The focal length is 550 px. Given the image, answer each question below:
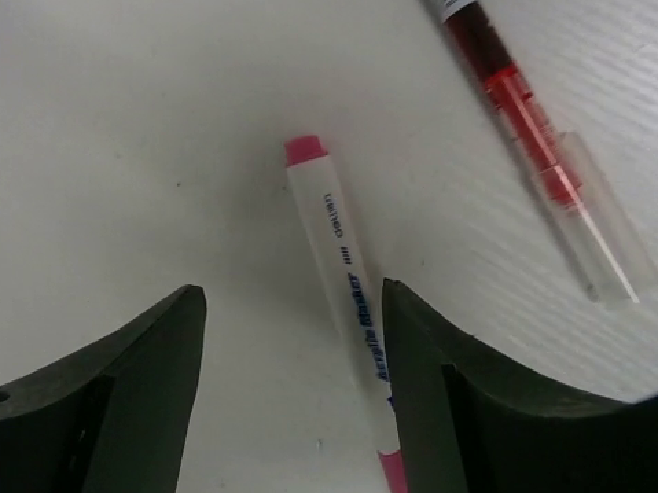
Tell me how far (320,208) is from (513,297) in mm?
58

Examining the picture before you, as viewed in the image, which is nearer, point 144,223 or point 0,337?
point 144,223

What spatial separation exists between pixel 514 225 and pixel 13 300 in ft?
0.563

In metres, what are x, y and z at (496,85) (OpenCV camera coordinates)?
(0.041, -0.039, 0.131)

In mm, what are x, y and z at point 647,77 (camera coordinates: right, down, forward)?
(76, -40, 129)

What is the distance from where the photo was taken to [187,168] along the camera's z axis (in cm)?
16.3

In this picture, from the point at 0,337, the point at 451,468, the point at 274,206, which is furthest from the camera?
the point at 0,337

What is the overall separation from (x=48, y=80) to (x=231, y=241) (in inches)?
3.13

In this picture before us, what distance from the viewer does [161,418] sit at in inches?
4.24

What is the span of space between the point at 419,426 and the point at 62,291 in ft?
0.451

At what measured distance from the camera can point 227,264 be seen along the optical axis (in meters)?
0.167

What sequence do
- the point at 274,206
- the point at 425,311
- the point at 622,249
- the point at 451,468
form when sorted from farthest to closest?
the point at 274,206 → the point at 622,249 → the point at 425,311 → the point at 451,468

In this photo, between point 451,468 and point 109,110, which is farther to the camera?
point 109,110

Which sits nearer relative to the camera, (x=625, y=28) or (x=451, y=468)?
(x=451, y=468)

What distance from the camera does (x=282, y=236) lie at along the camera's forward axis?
161 millimetres

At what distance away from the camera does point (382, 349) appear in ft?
0.523

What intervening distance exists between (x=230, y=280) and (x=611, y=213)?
108 mm

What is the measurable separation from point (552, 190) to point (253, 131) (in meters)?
0.082

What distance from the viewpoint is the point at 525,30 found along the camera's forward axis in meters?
0.133

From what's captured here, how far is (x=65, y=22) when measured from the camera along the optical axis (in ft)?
0.533

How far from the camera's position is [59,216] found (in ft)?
0.587

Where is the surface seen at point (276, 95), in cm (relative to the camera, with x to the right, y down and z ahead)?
(-1.5, -4.3, 15.1)

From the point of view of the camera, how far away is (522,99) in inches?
5.15
